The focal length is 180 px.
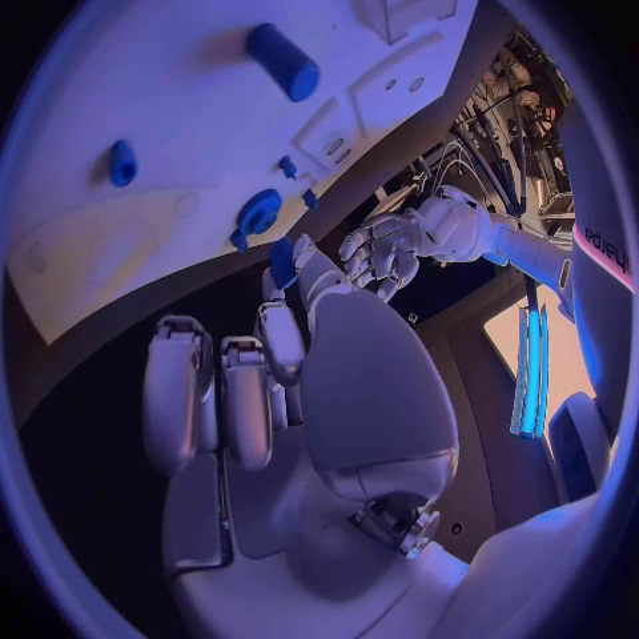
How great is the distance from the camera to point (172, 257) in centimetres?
14.9

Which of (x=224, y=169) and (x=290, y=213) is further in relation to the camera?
(x=290, y=213)

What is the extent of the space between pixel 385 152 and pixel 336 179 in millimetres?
134

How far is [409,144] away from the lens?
0.319 metres

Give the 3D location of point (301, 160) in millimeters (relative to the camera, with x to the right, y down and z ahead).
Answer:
(-15, -148, 177)

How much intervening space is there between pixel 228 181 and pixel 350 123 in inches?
5.54

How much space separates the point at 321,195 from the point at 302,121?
0.641ft

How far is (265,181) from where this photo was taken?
0.558 feet

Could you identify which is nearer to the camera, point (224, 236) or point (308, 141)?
point (308, 141)

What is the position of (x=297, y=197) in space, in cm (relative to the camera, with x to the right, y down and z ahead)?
(-2.7, -15.4, 25.7)

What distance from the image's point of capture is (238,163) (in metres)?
0.121

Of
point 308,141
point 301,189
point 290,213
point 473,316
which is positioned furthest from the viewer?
point 473,316

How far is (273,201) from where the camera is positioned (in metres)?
0.195

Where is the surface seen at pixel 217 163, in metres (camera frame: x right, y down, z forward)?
(-0.073, -0.095, 0.105)

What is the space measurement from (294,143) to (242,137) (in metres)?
0.062

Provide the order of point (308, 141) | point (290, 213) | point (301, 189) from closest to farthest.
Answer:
point (308, 141) → point (301, 189) → point (290, 213)

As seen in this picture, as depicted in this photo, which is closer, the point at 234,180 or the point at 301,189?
the point at 234,180

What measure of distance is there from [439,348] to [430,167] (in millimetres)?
1710

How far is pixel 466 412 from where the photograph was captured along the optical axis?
1.173 m

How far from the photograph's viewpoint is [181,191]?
99 millimetres

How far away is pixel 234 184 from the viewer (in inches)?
5.52

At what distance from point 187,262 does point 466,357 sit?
7.570 feet

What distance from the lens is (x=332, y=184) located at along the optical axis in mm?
305
